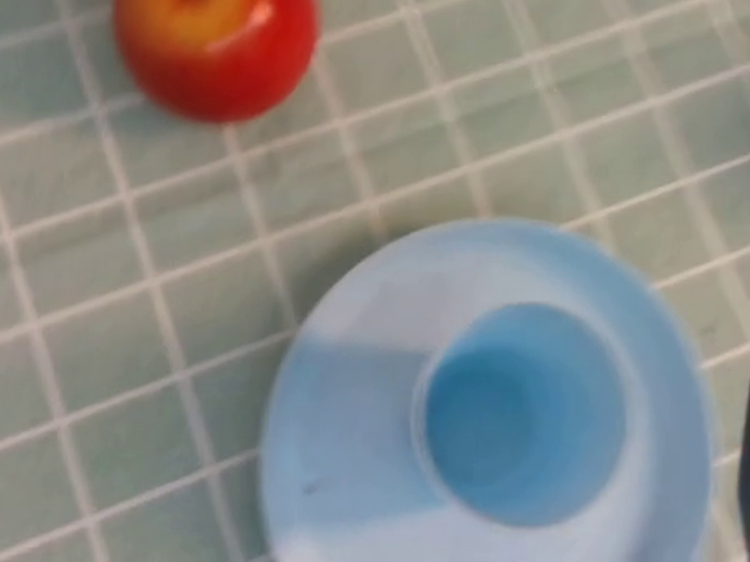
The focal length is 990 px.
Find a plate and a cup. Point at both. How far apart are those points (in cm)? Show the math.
Plate: pixel (337, 433), depth ≈ 43.3 cm
Cup: pixel (523, 417), depth ≈ 43.5 cm
Offset across the image ≈ 8.1 cm
Depth offset = 43.5 − 43.3 = 0.2 cm
Distance = √(offset across the image² + depth offset²) = √(8.1² + 0.2²) = 8.1 cm
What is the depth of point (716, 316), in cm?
47.4
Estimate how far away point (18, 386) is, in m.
0.428
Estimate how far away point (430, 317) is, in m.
0.452
